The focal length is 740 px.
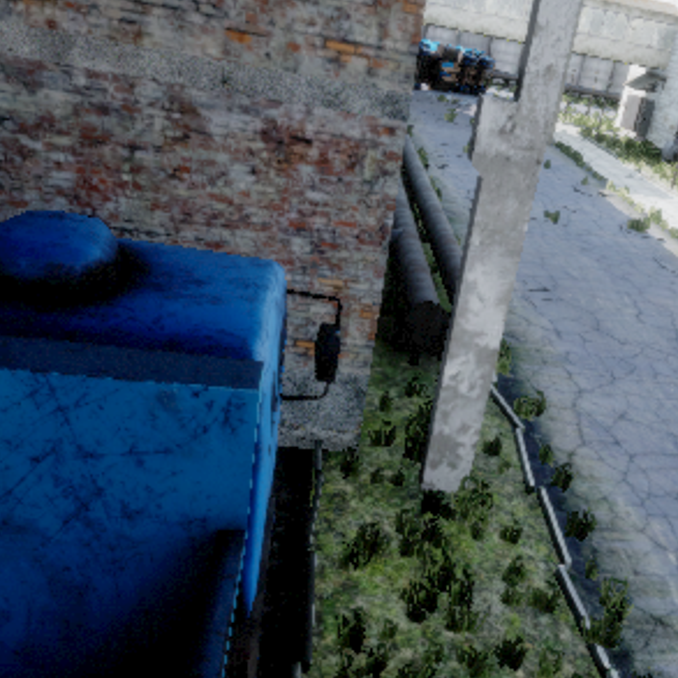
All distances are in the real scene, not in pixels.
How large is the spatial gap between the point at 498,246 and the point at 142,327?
15.6 ft

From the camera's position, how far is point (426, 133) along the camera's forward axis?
1405 inches

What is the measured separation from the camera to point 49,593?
4.10m

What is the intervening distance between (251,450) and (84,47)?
5.84m

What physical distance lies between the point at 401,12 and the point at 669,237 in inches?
756

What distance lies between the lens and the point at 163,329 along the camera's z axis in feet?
14.6

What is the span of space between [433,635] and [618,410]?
6391 millimetres

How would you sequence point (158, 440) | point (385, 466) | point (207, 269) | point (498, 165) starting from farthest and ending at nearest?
point (385, 466)
point (498, 165)
point (207, 269)
point (158, 440)

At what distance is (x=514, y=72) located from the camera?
217ft

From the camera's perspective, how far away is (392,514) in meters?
8.99

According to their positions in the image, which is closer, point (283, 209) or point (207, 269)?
point (207, 269)

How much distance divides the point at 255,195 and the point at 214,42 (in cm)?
161

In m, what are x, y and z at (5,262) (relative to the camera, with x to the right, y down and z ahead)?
(-1.84, -0.42, 4.55)

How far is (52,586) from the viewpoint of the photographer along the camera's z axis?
4090 millimetres

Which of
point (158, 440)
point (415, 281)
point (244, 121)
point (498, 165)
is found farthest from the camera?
point (415, 281)

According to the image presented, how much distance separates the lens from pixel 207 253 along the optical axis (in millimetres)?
5713

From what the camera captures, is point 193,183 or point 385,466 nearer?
point 193,183

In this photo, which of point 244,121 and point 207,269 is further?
point 244,121

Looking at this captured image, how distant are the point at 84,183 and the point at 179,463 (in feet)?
18.4

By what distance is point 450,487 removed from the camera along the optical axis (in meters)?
9.49

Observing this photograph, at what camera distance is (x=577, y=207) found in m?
26.0

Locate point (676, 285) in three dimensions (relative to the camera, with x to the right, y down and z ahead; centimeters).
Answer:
(918, -145, 1900)

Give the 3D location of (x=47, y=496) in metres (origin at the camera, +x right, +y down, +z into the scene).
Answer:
(-1.43, 0.80, 3.96)
